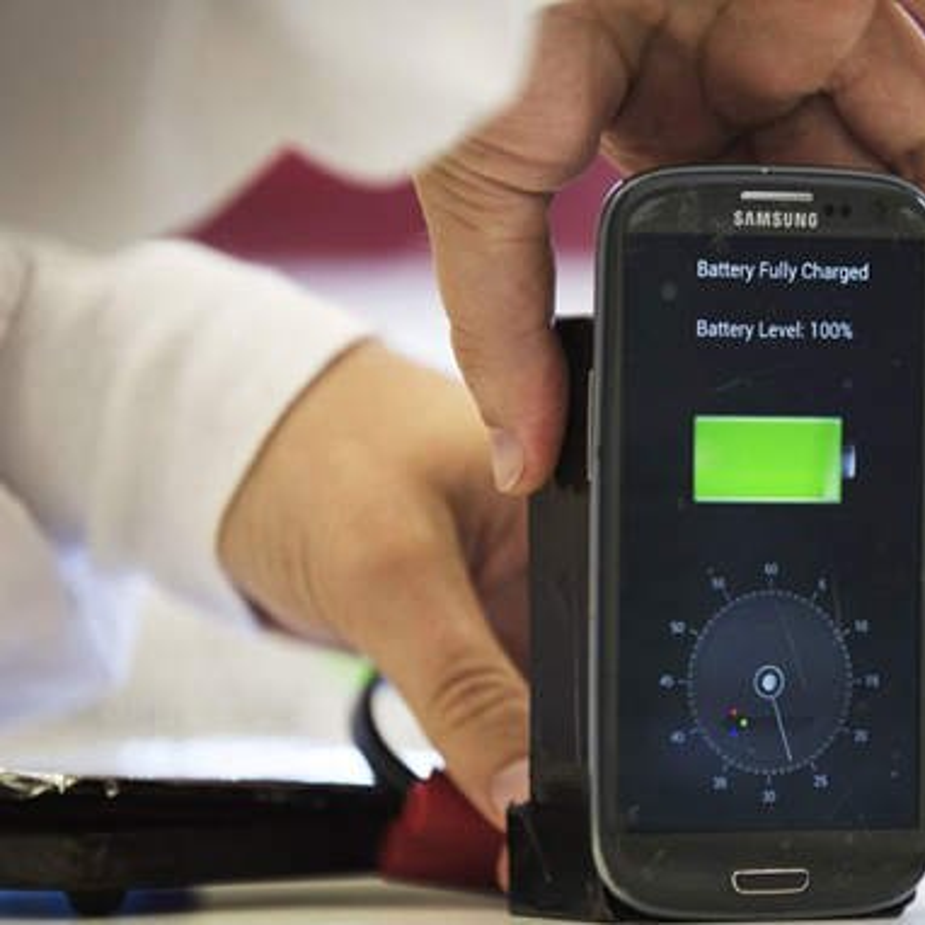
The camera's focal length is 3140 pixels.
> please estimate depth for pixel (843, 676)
about 56.3 centimetres
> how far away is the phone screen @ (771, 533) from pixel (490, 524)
about 9.6 centimetres
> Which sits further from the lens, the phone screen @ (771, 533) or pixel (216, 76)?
the phone screen @ (771, 533)
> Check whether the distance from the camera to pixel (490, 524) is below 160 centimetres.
yes
